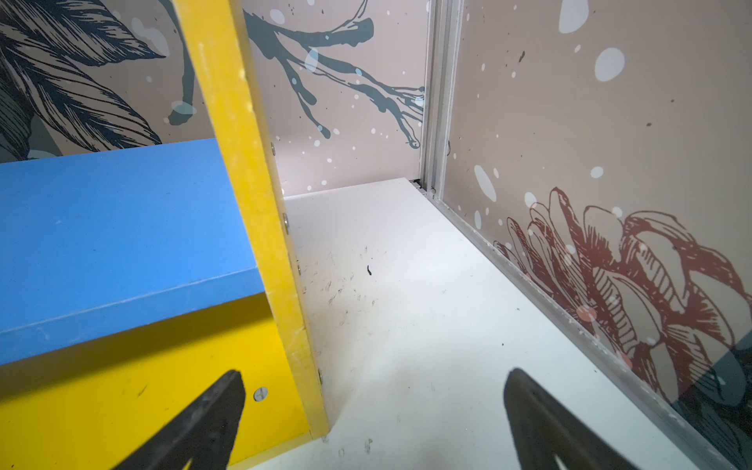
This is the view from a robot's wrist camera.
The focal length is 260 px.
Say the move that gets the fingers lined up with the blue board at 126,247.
10.5 centimeters to the left / 3.1 centimeters up.
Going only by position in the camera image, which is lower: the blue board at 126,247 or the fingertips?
The fingertips.
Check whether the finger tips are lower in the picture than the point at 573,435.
No.
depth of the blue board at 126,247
11.4 centimeters.
